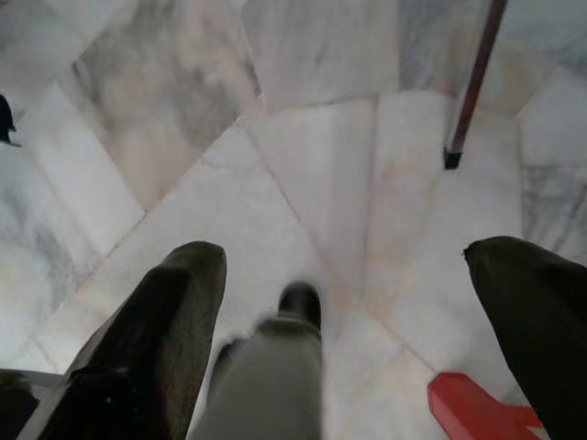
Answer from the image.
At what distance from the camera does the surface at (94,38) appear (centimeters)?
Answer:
Approximately 71.0 centimeters.
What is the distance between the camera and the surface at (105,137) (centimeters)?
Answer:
Approximately 68.6 centimeters.
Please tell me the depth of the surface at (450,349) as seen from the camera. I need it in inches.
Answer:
Approximately 23.9 inches.
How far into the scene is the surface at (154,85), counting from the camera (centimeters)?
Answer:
Approximately 68.6 centimeters.
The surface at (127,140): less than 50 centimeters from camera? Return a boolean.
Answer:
False
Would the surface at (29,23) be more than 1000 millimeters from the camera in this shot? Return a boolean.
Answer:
False
